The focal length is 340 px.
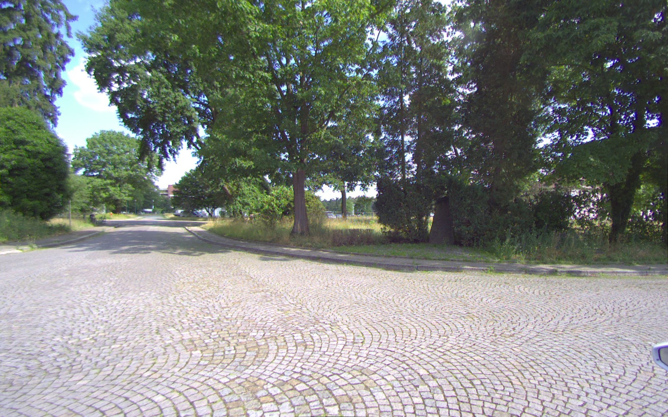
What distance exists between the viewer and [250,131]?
15.7 m

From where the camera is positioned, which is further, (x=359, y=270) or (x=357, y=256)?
(x=357, y=256)

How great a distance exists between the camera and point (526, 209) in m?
14.5

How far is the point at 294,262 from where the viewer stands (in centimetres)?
1005

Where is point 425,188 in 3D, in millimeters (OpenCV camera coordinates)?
(4379, -1074, 16870)

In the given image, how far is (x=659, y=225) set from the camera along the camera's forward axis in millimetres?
14047

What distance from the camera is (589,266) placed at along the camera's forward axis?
10395mm

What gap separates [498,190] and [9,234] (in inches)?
857

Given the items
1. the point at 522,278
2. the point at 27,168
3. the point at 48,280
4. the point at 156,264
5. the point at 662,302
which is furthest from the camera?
the point at 27,168

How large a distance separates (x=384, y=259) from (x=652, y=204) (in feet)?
41.3

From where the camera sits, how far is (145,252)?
38.7 feet

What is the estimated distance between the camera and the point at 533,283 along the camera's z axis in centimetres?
769

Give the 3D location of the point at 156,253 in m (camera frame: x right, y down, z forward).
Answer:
(-6.16, 1.38, 11.68)

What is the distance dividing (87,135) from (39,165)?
60.8 m

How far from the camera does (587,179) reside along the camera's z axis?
40.0 ft

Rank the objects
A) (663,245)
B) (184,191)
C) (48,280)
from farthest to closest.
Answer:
1. (184,191)
2. (663,245)
3. (48,280)

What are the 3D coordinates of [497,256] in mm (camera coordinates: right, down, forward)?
(5460, 1497, 11640)

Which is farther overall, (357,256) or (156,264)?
(357,256)

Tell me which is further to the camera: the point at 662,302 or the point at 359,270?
the point at 359,270

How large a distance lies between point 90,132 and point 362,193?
200ft

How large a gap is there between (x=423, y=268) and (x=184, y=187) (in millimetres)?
72982

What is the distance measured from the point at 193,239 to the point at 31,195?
10060mm

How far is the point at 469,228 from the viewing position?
1507 centimetres
